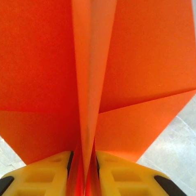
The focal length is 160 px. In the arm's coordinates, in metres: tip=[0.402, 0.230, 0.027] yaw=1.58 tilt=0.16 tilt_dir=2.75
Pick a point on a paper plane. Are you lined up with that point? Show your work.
Paper plane: at (33, 61)
Where the gripper would land: (83, 159)
Gap right in the picture ≈ -0.023 m
Gap up in the picture ≈ 0.055 m
Picture right, in the arm's axes = (cos(yaw), sin(yaw)) = (cos(1.58), sin(1.58)) = (-0.009, 1.000)
Picture up, in the arm's axes = (-sin(yaw), cos(yaw)) = (-1.000, -0.009)
Move = gap right × picture right + gap up × picture up = -0.023 × (-0.009, 1.000) + 0.055 × (-1.000, -0.009) = (-0.055, -0.023) m
New position = tip + move = (0.402, 0.230) + (-0.055, -0.023) = (0.347, 0.207) m
Distance to move = √((-0.055)² + (-0.023)²) = 0.060 m
Lined up (within 0.02 m)? 0.060 ≥ 0.02, so no
